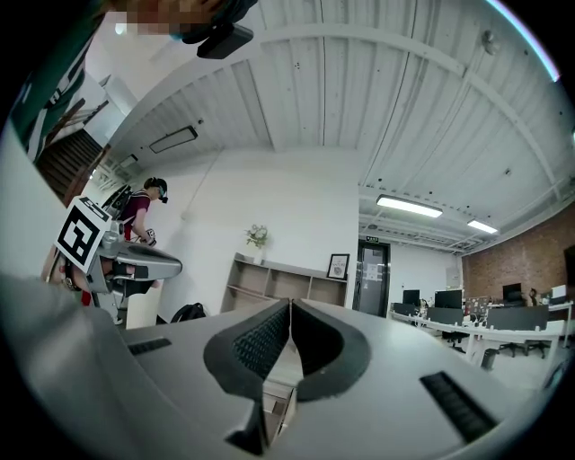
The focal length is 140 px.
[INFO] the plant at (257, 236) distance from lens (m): 1.08
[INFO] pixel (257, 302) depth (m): 1.02
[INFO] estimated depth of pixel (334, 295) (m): 0.97
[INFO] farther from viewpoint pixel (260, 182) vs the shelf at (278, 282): pixel (260, 182)
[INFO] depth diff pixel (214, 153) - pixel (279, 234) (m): 0.67
